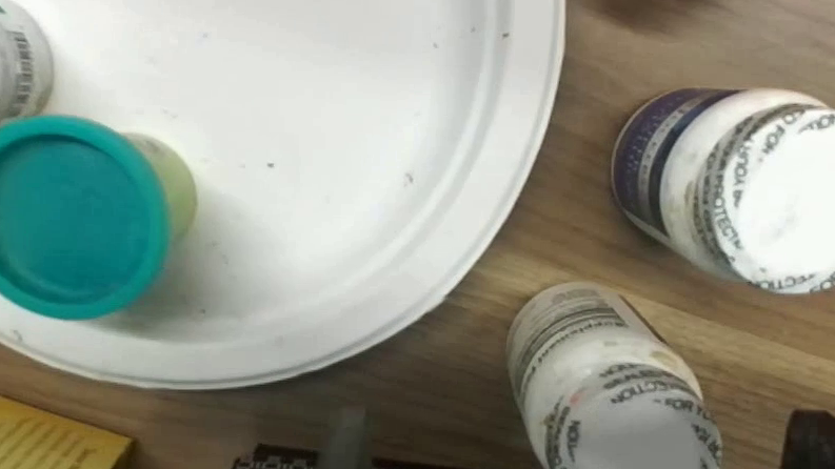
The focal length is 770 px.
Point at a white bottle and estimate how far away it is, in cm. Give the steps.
Pixel: (613, 410)
Edges: (536, 455), (681, 358)
Size in pixels = √((681 - 536)² + (455 - 358)²) = 174 px
Real size ≈ 4.3 cm
Distance from the camera = focal length × real size / size in pixels = 770 × 4.3 / 174 = 19.0 cm
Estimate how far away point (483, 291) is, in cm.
25.6
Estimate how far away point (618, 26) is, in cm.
23.1
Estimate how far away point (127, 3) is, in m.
0.226
